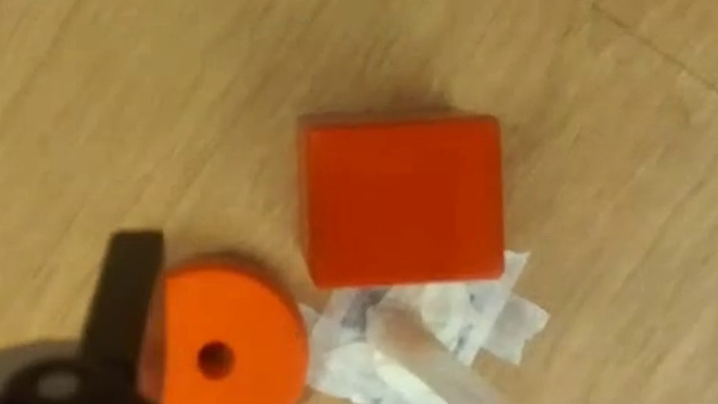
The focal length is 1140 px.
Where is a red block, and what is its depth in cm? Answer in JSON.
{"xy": [398, 177], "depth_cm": 19.0}
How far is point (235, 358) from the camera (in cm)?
21.7
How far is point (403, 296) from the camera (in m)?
0.225
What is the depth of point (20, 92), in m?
0.221
